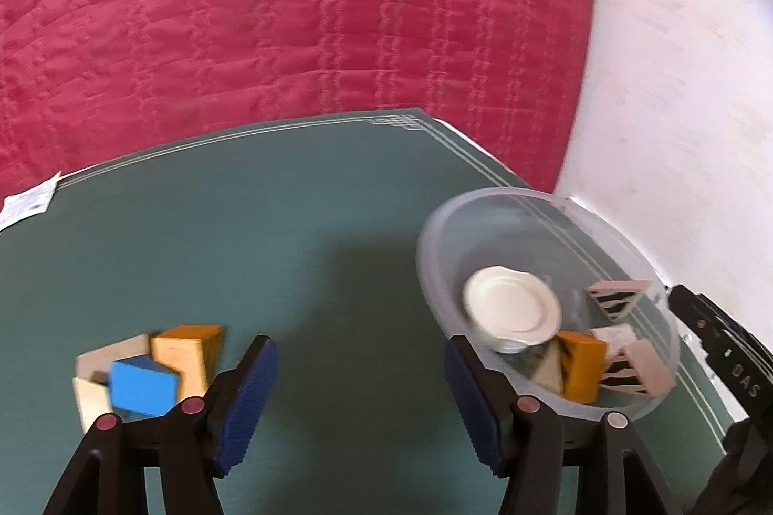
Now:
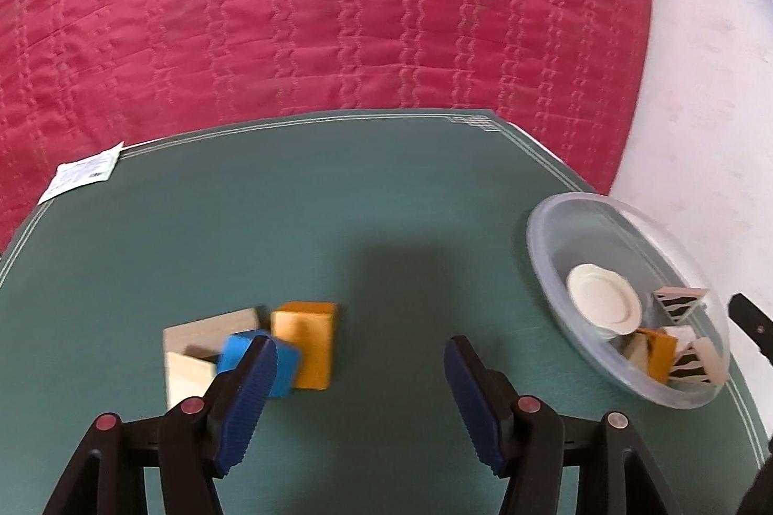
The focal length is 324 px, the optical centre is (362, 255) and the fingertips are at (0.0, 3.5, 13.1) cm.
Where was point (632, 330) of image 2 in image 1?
[546, 339]
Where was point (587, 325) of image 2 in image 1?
[485, 337]
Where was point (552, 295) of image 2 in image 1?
[437, 307]
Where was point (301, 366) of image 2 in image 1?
[179, 388]
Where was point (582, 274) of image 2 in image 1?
[486, 279]
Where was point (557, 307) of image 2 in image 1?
[442, 320]
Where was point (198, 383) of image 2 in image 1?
[100, 404]
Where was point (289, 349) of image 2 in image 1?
[168, 373]
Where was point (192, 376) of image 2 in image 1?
[96, 399]
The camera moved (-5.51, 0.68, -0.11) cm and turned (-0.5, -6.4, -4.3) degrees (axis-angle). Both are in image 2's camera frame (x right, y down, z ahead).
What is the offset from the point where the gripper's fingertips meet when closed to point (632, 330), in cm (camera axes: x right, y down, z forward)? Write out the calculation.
Same point in image 1: (546, 339)
Lens distortion: too large to triangulate
Depth by eye ≈ 15.4 cm
Right of the camera ≈ 17.7 cm
Down from the camera ≈ 5.0 cm
From the fingertips = (right, down, depth) - fingertips = (17.7, 5.0, 15.4) - (0.0, 3.5, 13.1) = (17.7, 1.5, 2.3) cm
Between the fingers? no
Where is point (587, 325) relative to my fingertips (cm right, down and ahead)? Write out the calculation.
Same point in image 1: (485, 337)
Lens distortion: too large to triangulate
Depth by eye ≈ 14.9 cm
Right of the camera ≈ 12.8 cm
Down from the camera ≈ 4.0 cm
From the fingertips = (right, down, depth) - fingertips = (12.8, 4.0, 14.9) - (0.0, 3.5, 13.1) = (12.8, 0.5, 1.8) cm
Between the fingers? no
